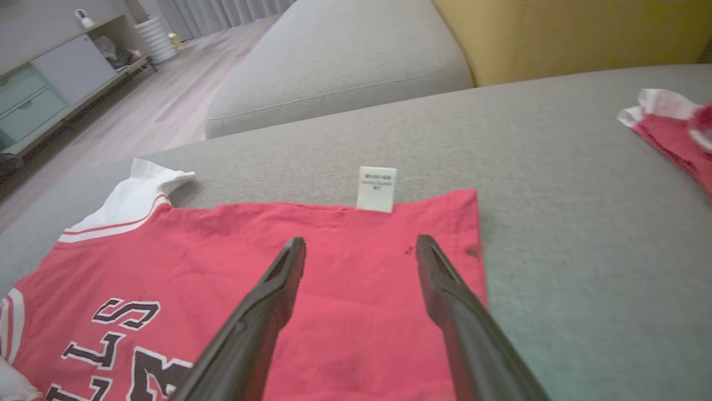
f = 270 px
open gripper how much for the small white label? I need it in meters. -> The small white label has a width of 0.029 meters.
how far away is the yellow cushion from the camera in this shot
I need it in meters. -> In this image, the depth of the yellow cushion is roughly 0.364 meters.
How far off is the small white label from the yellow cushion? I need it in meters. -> As the crow flies, the yellow cushion to the small white label is 0.383 meters.
